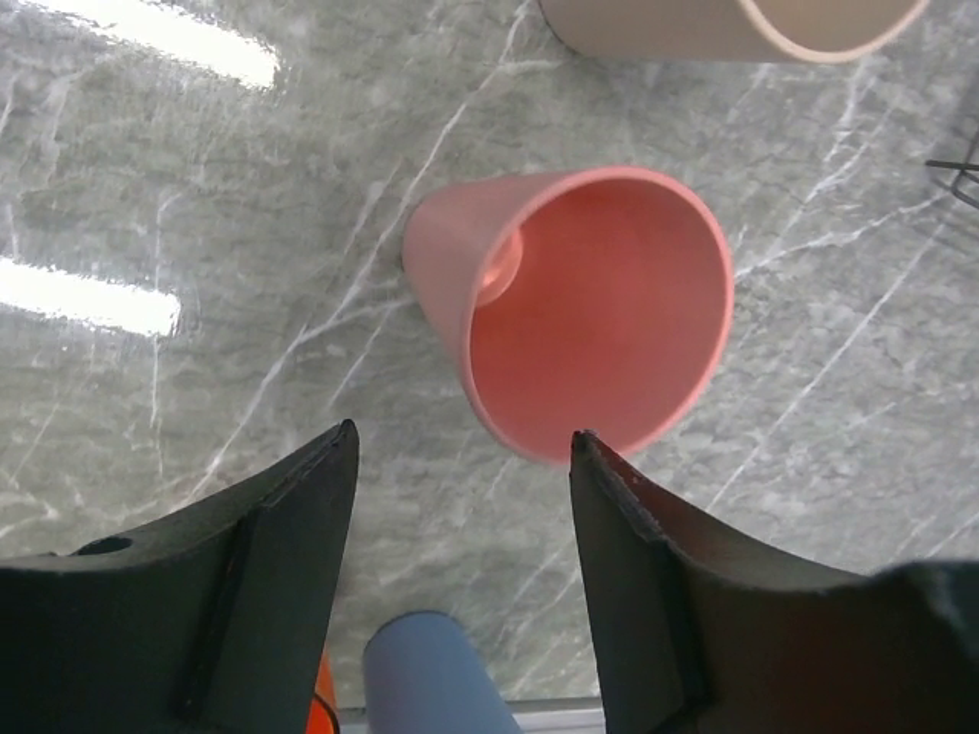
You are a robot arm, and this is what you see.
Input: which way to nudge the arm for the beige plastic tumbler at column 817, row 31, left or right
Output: Right.
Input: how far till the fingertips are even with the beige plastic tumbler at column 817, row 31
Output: 0.114 meters.
